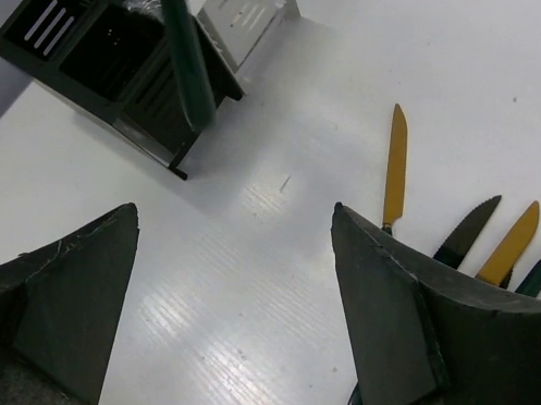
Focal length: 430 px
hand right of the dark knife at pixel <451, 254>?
No.

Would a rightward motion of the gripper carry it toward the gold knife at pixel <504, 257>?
Yes.

